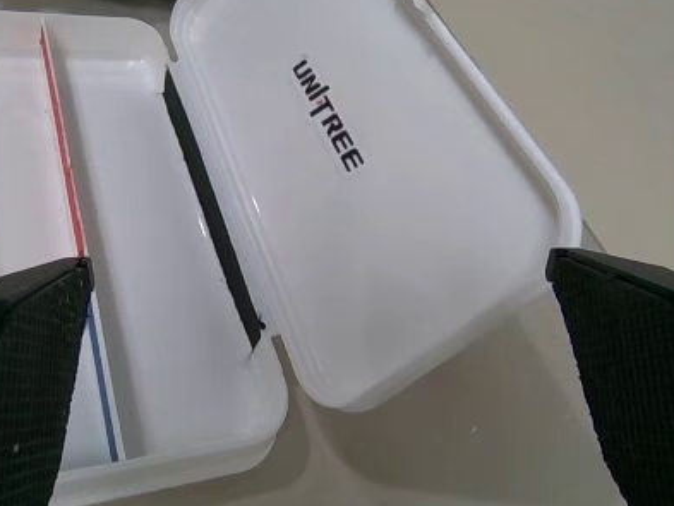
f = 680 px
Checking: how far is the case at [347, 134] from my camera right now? Relative to the camera, the case at [347, 134] sits at a depth of 22.0 centimeters.
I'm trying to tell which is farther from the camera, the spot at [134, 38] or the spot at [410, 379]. From the camera's viewpoint, the farther of the spot at [134, 38] and the spot at [410, 379] is the spot at [134, 38].
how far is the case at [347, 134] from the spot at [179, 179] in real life The distance from the spot at [179, 179] to the case at [347, 134] is 8.3 centimeters.
